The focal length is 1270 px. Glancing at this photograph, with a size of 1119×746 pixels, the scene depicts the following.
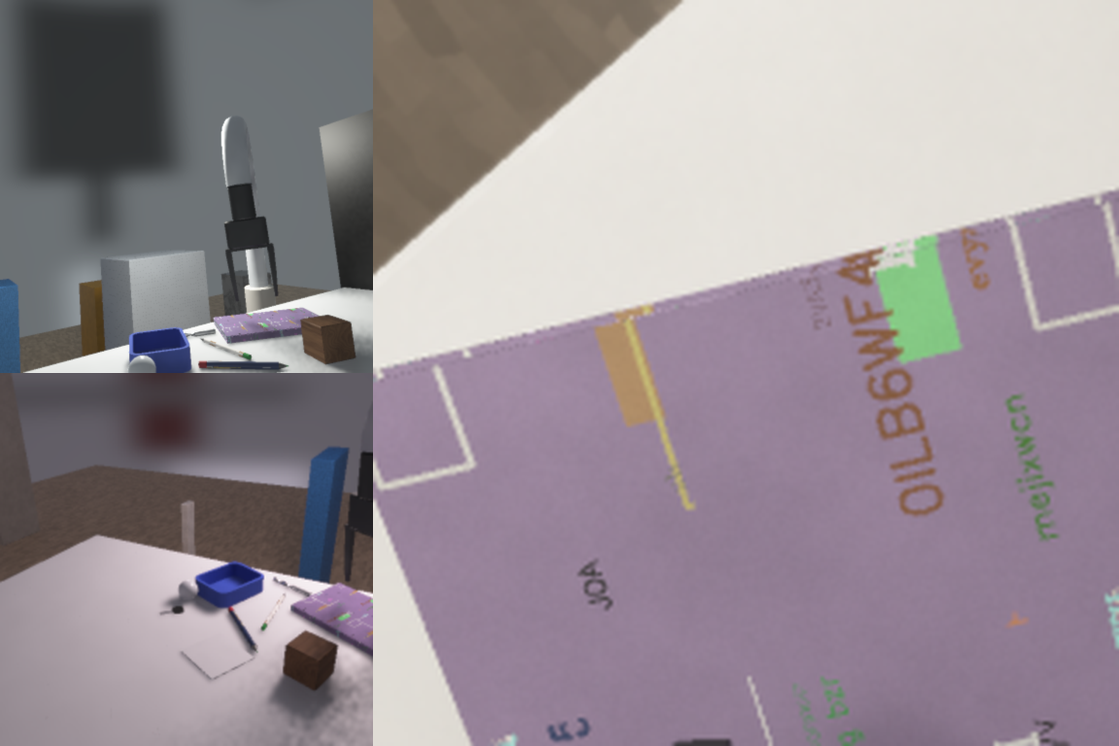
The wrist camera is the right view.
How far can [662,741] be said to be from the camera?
0.207m

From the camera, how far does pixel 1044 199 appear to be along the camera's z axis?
19.0 centimetres

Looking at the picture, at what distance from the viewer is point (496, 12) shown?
1146 mm

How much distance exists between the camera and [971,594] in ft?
0.636

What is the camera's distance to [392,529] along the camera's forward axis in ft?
0.671
